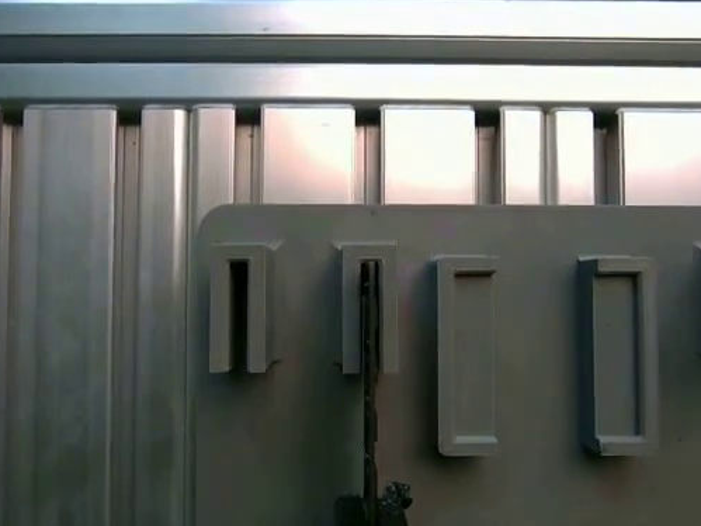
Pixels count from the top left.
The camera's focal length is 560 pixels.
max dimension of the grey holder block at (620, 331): 6 centimetres
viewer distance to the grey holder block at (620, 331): 17 centimetres
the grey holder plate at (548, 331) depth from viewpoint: 17 centimetres
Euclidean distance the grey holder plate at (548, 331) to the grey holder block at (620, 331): 2 centimetres
